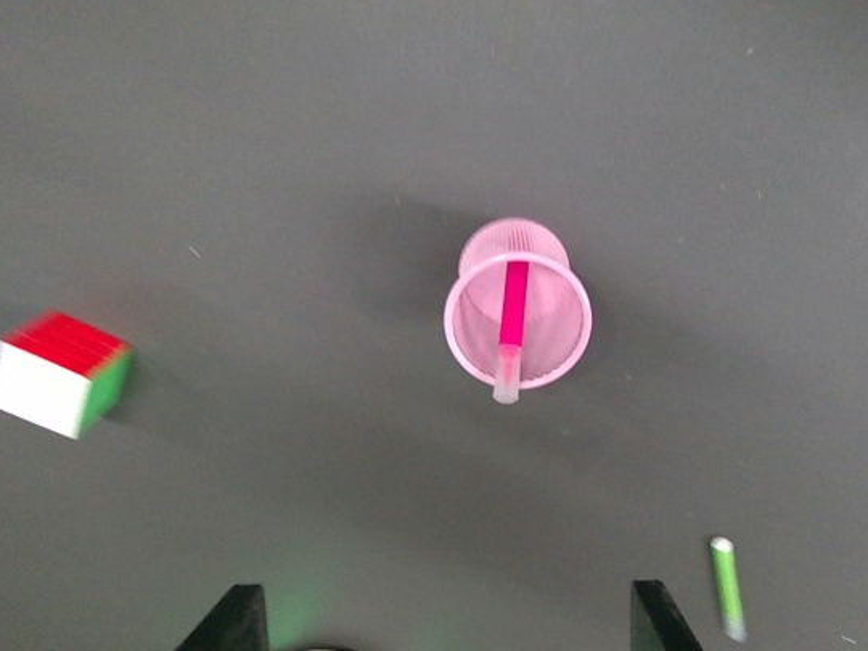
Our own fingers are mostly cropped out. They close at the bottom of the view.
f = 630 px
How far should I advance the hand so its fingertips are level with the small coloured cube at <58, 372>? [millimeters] About 283 mm along the axis.
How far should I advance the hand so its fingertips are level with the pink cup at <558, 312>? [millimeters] About 279 mm along the axis.
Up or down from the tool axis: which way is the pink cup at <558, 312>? For pointing at the pink cup at <558, 312>, the required vertical shift in gripper coordinates is up.
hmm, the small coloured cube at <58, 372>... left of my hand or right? left
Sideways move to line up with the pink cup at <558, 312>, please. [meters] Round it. Best guess: 0.06 m to the right.
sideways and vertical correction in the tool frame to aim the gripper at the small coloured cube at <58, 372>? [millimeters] Shift 300 mm to the left and 49 mm up.
